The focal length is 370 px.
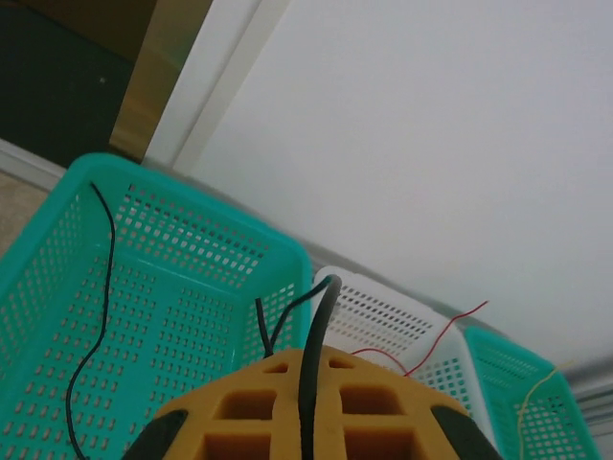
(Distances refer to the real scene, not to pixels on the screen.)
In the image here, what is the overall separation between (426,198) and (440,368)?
241 mm

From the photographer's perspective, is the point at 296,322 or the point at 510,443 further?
the point at 510,443

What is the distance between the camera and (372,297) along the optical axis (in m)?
0.49

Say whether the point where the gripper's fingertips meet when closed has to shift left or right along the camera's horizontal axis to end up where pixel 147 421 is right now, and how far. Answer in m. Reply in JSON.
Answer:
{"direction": "left", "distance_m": 0.144}

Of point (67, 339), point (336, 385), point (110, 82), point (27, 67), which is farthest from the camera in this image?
point (110, 82)

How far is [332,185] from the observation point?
518 mm

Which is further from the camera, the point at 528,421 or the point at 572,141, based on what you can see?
the point at 528,421

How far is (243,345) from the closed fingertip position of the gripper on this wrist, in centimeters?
35.8

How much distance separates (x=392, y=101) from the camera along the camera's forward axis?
42.6cm

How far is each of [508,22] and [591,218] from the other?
0.32 metres

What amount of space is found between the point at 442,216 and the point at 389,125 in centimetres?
17.2

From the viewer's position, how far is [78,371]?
320 millimetres

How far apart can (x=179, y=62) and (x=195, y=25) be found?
0.05 metres

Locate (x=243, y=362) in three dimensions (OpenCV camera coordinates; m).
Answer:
(-0.066, 0.150, 0.414)

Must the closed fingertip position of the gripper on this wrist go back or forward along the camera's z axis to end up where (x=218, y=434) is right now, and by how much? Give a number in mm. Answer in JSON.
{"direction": "back", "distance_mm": 36}

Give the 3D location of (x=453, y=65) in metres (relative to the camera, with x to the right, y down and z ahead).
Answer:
(0.160, -0.172, 0.393)

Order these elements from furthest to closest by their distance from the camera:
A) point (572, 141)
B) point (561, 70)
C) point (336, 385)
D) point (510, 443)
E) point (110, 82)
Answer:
1. point (110, 82)
2. point (510, 443)
3. point (572, 141)
4. point (561, 70)
5. point (336, 385)

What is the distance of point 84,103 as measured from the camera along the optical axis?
57.10 inches

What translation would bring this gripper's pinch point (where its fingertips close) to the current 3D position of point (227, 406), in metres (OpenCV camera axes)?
(-0.015, -0.001, -0.024)

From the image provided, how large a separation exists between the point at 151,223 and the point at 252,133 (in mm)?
166

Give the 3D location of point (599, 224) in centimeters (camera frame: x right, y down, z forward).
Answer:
(42.3, -0.4, 52.7)

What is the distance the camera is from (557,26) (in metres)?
0.36

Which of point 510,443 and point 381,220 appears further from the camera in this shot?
point 510,443

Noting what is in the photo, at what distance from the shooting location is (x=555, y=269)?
601 millimetres

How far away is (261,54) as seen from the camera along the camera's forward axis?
403 mm

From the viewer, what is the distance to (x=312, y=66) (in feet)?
1.33

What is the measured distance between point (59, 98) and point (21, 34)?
13.14 inches
